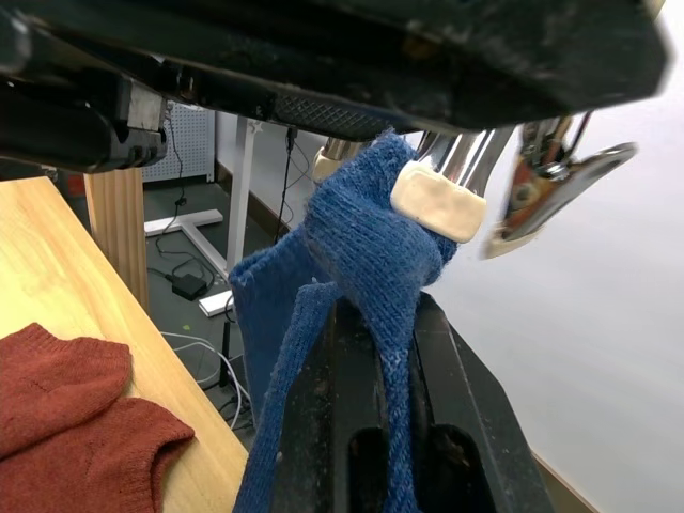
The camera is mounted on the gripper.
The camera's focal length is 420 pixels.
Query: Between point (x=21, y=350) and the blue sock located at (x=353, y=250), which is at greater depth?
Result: That would be point (x=21, y=350).
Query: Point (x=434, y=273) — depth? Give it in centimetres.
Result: Roughly 8.0 centimetres.
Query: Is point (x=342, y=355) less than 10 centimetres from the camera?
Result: yes
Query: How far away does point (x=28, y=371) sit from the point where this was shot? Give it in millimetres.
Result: Roughly 246 millimetres from the viewpoint.
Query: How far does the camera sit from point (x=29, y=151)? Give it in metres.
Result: 0.076 metres or so.
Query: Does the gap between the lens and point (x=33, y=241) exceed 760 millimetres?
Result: no
